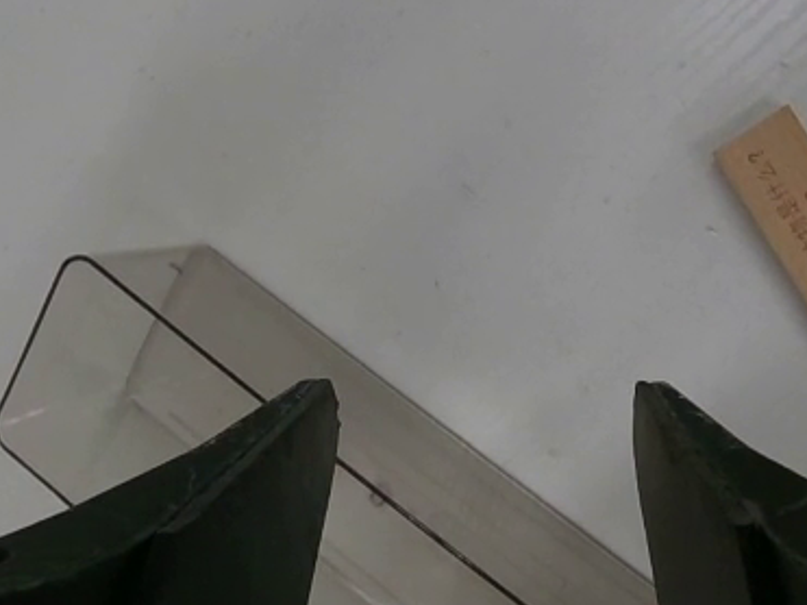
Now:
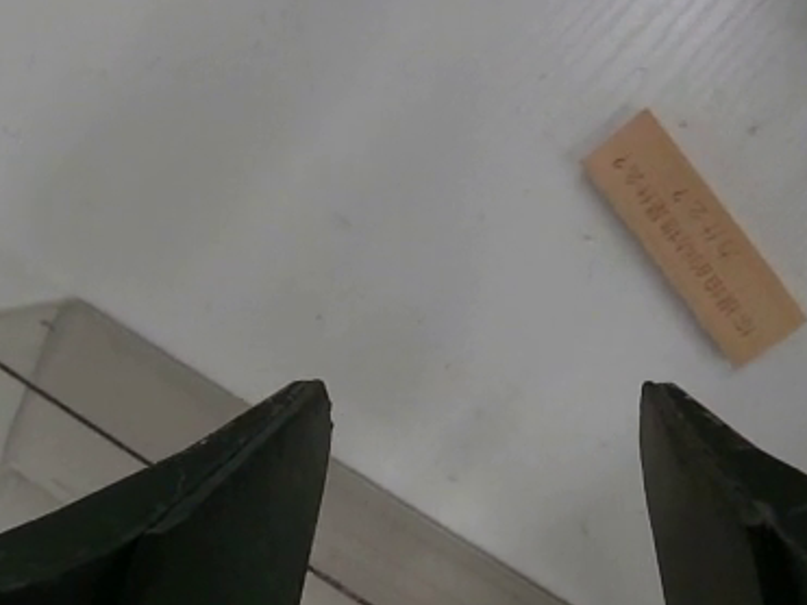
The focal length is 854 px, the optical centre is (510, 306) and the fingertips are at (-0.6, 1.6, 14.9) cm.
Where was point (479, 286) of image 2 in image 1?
[597, 267]
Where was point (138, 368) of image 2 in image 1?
[259, 315]
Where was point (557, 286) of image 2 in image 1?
[676, 274]
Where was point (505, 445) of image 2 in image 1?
[606, 424]
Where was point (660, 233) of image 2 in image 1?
[788, 231]
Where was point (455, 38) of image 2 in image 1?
[596, 20]
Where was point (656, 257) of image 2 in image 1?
[781, 255]
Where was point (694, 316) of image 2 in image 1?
out of view
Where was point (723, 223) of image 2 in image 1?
out of view
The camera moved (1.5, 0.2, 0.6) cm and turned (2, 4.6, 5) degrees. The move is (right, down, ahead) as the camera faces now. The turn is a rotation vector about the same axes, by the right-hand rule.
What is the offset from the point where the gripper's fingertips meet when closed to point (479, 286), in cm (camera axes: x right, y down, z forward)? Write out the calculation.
Match in image 1: (597, 267)
Lens distortion: small
Corrected for the turn = (597, 267) rotated by (-2, -4.6, -5) degrees = (526, 293)
Parallax in x = 526 - 479 = 47 px
Pixels from centre = 526 - 510 = 16 px
Depth = (focal length * move right - pixels from centre * move ahead) / parallax = (854 * 1.5 - 16 * 0.6) / 47 = (1281 - 9.6) / 47 = 1271.4 / 47 = 27.1 cm
Right of the camera = (x - centre x) * depth / focal length = (479 - 510) * 27.1 / 854 = -1.0 cm
Down from the camera = (y - centre y) * depth / focal length = (286 - 306) * 27.1 / 854 = -0.6 cm
From the fingertips = (right, down, depth) - fingertips = (-1.0, -0.6, 27.1) - (-0.6, 1.6, 14.9) = (-0.4, -2.2, 12.2) cm
Between the fingers? no
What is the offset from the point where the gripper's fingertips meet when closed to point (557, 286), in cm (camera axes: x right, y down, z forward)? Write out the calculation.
Match in image 1: (676, 274)
Lens distortion: small
Corrected for the turn = (676, 274) rotated by (-2, -4.6, -5) degrees = (604, 293)
Parallax in x = 604 - 557 = 47 px
Pixels from centre = 604 - 510 = 94 px
Depth = (focal length * move right - pixels from centre * move ahead) / parallax = (854 * 1.5 - 94 * 0.6) / 47 = (1281 - 56.4) / 47 = 1224.6 / 47 = 26.1 cm
Right of the camera = (x - centre x) * depth / focal length = (557 - 510) * 26.1 / 854 = 1.4 cm
Down from the camera = (y - centre y) * depth / focal length = (286 - 306) * 26.1 / 854 = -0.6 cm
From the fingertips = (right, down, depth) - fingertips = (1.4, -0.6, 26.1) - (-0.6, 1.6, 14.9) = (2.0, -2.2, 11.2) cm
Between the fingers? no
